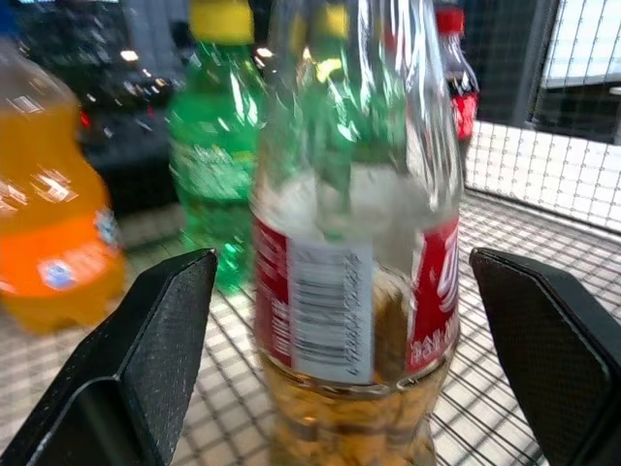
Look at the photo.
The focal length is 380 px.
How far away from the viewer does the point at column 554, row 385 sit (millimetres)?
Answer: approximately 67 mm
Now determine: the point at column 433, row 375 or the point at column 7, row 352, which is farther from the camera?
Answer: the point at column 7, row 352
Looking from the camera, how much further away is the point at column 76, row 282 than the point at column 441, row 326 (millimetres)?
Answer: approximately 108 mm
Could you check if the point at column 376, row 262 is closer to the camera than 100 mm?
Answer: yes
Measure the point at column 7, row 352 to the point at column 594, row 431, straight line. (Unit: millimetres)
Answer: approximately 248 mm
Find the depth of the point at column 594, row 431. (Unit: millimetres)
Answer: approximately 59 mm
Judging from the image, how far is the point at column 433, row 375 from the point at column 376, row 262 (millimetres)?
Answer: approximately 35 mm
